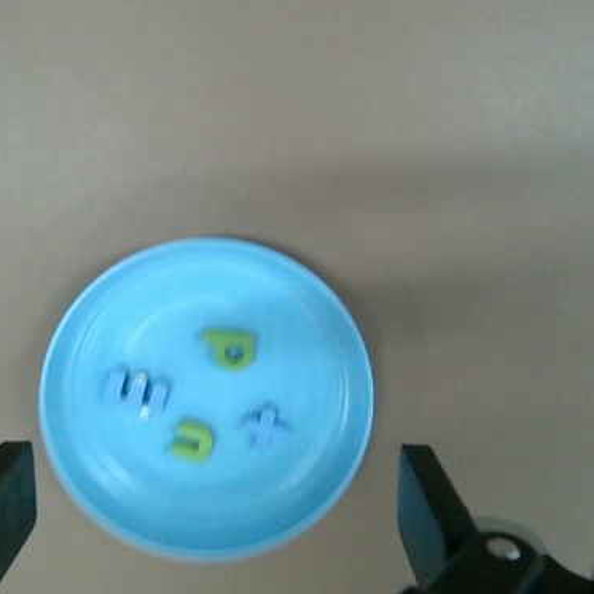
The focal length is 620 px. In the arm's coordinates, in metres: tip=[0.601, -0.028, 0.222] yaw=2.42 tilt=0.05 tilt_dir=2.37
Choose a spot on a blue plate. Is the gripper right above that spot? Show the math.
Blue plate: pixel (99, 468)
Going straight down, the gripper lands at: (222, 313)
Error right in the picture ≈ -0.080 m
Error up in the picture ≈ -0.098 m
Picture right, in the arm's axes = (cos(yaw), sin(yaw)) = (cos(2.42), sin(2.42)) = (-0.751, 0.661)
Picture up, in the arm's axes = (-sin(yaw), cos(yaw)) = (-0.661, -0.751)
Move = error right × picture right + error up × picture up = -0.080 × (-0.751, 0.661) + (-0.098) × (-0.661, -0.751) = (0.125, 0.021) m
Goal = tip + move = (0.601, -0.028) + (0.125, 0.021) = (0.726, -0.007) m
Distance to move = √(0.125² + 0.021²) = 0.127 m
Lined up (within 0.02 m)? 0.127 ≥ 0.02, so no
